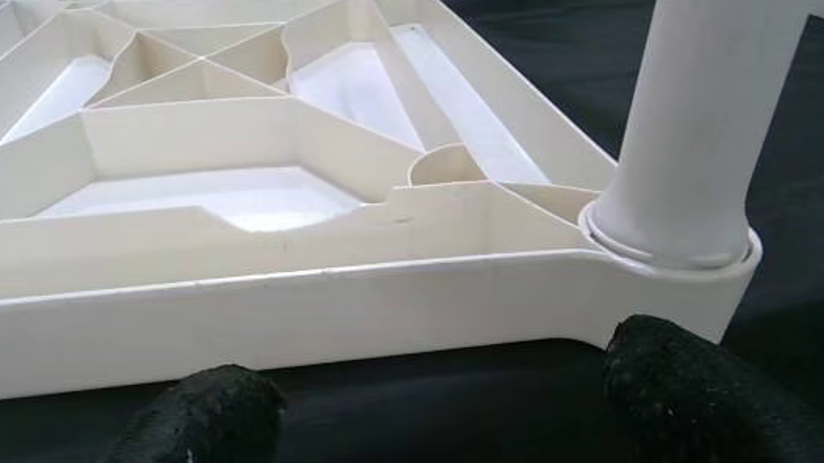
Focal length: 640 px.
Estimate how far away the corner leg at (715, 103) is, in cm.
15.3
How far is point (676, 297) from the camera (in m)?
0.174
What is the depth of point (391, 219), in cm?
20.4
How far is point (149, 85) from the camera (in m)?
0.307
